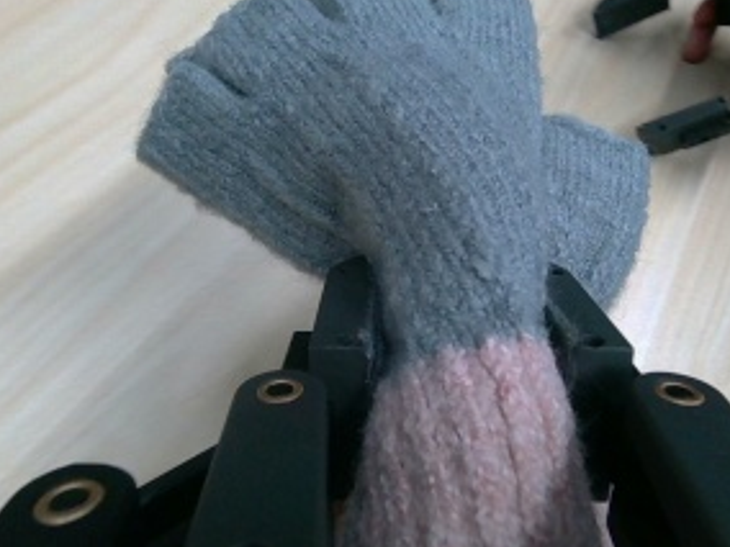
(1) Please estimate how far the knitted fingerless glove near 417,201 lies from point 147,101. Answer in meters. Answer in JSON.
Solution: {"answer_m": 0.187}
(2) Which has more distance from the camera: point 266,288 or the knitted fingerless glove near 417,201? Answer in JSON.
Solution: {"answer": "point 266,288"}
(3) Quick one: depth of point 147,101? Answer in meters. Answer in JSON.
Solution: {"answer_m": 0.236}
(4) camera to point 348,312 distance pls
Answer in meters. Answer in JSON.
Solution: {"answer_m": 0.086}
(5) Where along the depth axis is point 373,502, counting from the camera? Answer in meters. Answer in JSON.
Solution: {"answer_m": 0.071}
(6) Depth of point 302,42 from the viewer? Answer in meters. Answer in JSON.
Solution: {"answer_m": 0.103}
(7) Distance from camera to point 62,219 minus distance to point 224,201: what is it? Answer in meters. Answer in JSON.
Solution: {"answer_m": 0.099}
